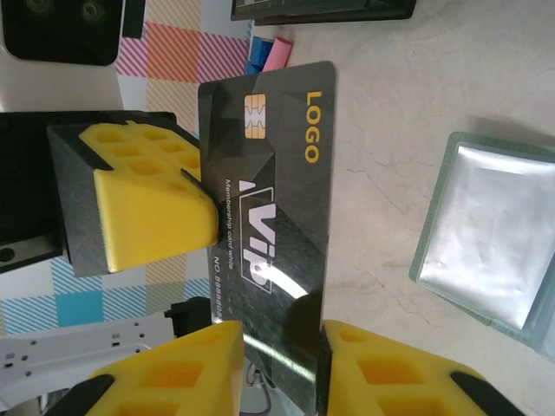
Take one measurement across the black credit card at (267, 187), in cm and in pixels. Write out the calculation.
True size ≈ 8.5 cm
Opposite edges: (267, 72), (267, 378)
Size in the image = 378 − 72 = 306 px
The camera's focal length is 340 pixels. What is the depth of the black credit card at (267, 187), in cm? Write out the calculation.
Depth = focal length × true size / size in the image = 340 × 8.5 / 306 = 9.4 cm
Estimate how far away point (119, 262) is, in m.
0.109
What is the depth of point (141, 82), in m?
0.584
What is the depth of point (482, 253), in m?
0.200
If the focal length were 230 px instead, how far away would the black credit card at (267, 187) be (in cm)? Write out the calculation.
Depth = focal length × true size / size in the image = 230 × 8.5 / 306 = 6.4 cm
